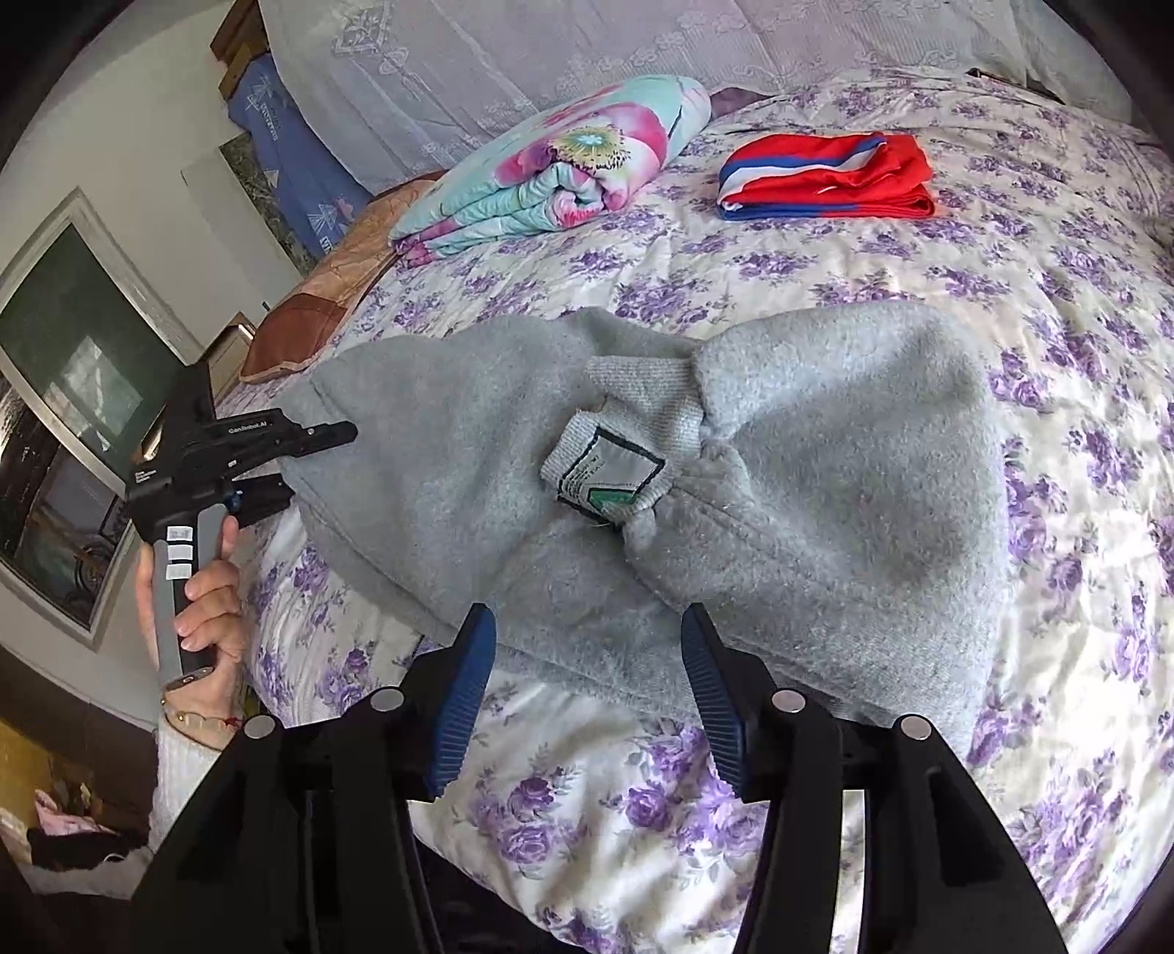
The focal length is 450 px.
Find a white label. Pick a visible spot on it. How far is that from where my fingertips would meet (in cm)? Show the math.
Where the fingertips would meet: pixel (593, 624), depth ≈ 12.9 cm
White label: pixel (613, 468), depth ≈ 19.3 cm
Forward = object depth - fingertip depth = 19.3 - 12.9 = 6.4 cm
Right of the fingertips ≈ 0.9 cm
Down from the fingertips ≈ -5.0 cm
Straight-line distance = √(forward² + right² + down²) = √(6.4² + 0.9² + (-5.0)²) = 8.2 cm
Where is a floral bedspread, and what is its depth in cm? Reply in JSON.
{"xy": [593, 813], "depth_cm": 14.0}
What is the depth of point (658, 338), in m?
0.26
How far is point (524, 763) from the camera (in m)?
0.16
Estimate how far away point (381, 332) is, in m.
0.50
